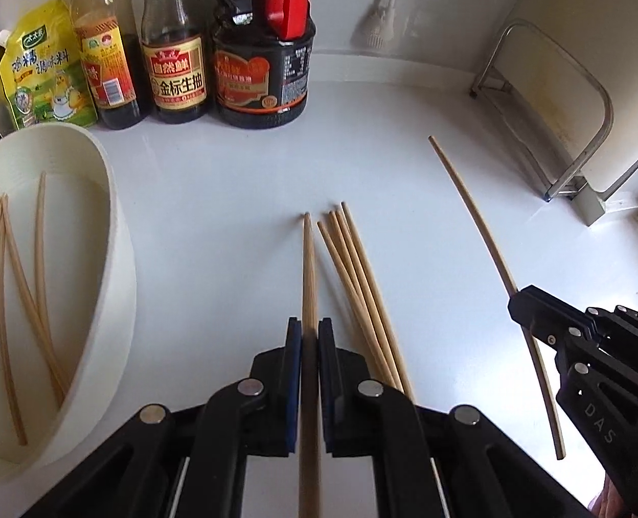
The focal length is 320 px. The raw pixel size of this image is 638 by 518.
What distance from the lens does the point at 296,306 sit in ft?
0.738

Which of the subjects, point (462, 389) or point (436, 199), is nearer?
point (462, 389)

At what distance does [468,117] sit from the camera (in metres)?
0.379

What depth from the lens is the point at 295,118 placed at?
0.314 m

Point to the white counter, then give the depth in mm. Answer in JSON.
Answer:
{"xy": [218, 191], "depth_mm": 261}

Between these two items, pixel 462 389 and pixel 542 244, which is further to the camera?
pixel 542 244

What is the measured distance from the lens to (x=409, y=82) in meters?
0.387

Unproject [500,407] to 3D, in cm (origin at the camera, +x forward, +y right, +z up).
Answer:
(20.7, 15.1, -12.4)

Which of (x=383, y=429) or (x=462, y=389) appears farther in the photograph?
(x=462, y=389)

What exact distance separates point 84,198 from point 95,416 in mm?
180

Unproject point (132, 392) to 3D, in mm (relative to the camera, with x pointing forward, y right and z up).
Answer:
(176, -129, -95)

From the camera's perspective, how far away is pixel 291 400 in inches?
3.05

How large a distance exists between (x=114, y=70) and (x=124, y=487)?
32.9cm

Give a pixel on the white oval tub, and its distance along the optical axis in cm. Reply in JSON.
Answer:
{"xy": [105, 295], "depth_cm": 12.6}

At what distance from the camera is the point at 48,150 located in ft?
0.633

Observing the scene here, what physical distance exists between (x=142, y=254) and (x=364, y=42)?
35.8cm

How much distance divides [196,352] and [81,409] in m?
0.096

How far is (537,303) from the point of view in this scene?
0.138 m

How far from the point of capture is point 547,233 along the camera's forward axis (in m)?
0.302
